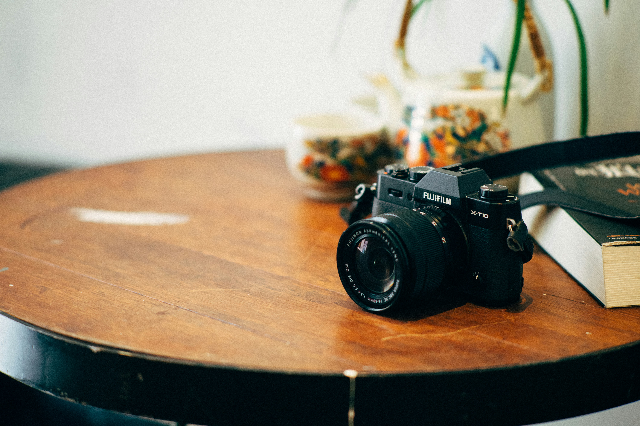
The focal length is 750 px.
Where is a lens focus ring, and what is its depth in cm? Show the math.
Position in the image: (422, 246)
Edges: (409, 209), (435, 290)
Size in the image = sqrt((435 - 409)^2 + (290 - 209)^2) = 85 px
Actual size ≈ 5.2 cm
Depth = focal length * actual size / size in the image = 750 * 5.2 / 85 = 45.9 cm
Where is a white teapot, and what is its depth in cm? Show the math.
Position in the image: (459, 115)
Edges: (382, 119), (541, 111)
Size in the image = sqrt((541 - 382)^2 + (119 - 111)^2) = 159 px
Actual size ≈ 13.8 cm
Depth = focal length * actual size / size in the image = 750 * 13.8 / 159 = 65.1 cm
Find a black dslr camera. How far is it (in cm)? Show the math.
Position in the image: (433, 238)
Edges: (339, 246), (525, 230)
Size in the image = sqrt((525 - 339)^2 + (246 - 230)^2) = 187 px
Actual size ≈ 11.8 cm
Depth = focal length * actual size / size in the image = 750 * 11.8 / 187 = 47.3 cm
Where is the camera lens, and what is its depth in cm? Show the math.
Position in the image: (399, 256)
Edges: (340, 279), (462, 232)
Size in the image = sqrt((462 - 340)^2 + (279 - 232)^2) = 131 px
Actual size ≈ 8.1 cm
Depth = focal length * actual size / size in the image = 750 * 8.1 / 131 = 46.4 cm
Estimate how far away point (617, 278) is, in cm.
48.0
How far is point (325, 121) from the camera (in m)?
0.780
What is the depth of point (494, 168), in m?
0.612
